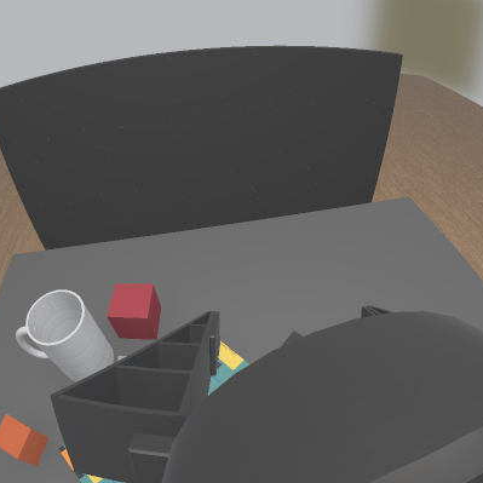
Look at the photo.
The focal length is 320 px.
if the hand moves 200 mm straight ahead, does it still fall short of the cube @ (21,441)
No

what's the in-plane offset to the cube @ (21,441) from the tool tip's line
Measure in millimetres.
left: 265, down: 209

Give the lateral move that would center the gripper on the cube @ (134,311). Measure in millimetres.
left: 154

Check: the mug lies to the left of the end effector?
Yes

If the gripper were to line up with point (4,455), would it shift left or right?
left

Am I, at my fingertips, closer than 860 mm to point (47,454)?
Yes

Align with point (323,256): left or right?
right

Find how much the mug is above or below the end effector axis, per the wrist camera. Measure in millimetres.
down: 102

